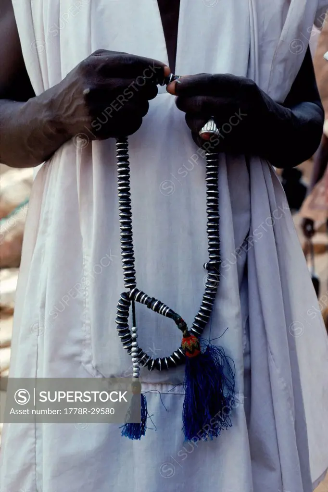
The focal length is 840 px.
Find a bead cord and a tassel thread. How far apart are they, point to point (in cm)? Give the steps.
Bead cord: pixel (131, 271), depth ≈ 127.2 cm
Tassel thread: pixel (207, 390), depth ≈ 123.7 cm
Gap in the image plane ≈ 20.8 cm
Depth gap = 127.2 - 123.7 = 3.5 cm
Straight-line distance = √(gap in the image plane² + depth gap²) = √(20.8² + 3.5²) = 21.1 cm
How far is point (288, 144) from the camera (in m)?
1.39
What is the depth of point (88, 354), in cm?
128.7
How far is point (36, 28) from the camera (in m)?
1.38
